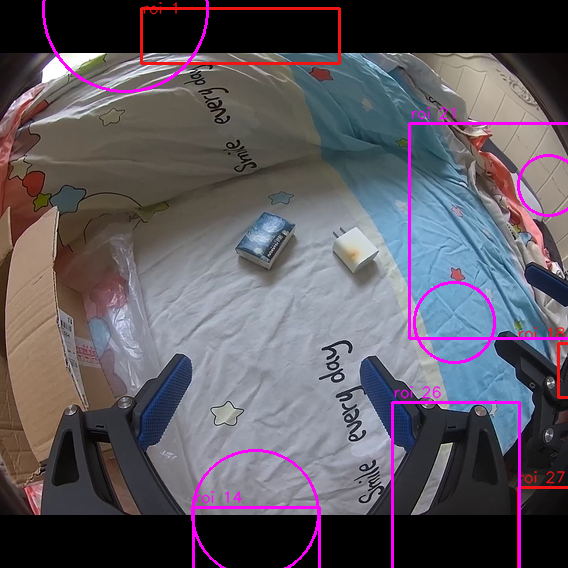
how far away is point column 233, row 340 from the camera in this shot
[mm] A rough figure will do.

226 mm

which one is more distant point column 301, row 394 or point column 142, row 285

Point column 142, row 285

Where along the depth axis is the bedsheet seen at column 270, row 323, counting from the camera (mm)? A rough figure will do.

233 mm

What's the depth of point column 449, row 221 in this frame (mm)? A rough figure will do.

291 mm

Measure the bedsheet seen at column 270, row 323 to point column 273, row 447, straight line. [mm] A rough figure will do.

134 mm

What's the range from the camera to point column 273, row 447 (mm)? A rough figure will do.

185 mm

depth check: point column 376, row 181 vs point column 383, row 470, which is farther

Point column 376, row 181

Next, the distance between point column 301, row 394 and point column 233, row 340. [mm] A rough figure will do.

91 mm

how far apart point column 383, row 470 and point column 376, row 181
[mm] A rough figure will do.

430 mm

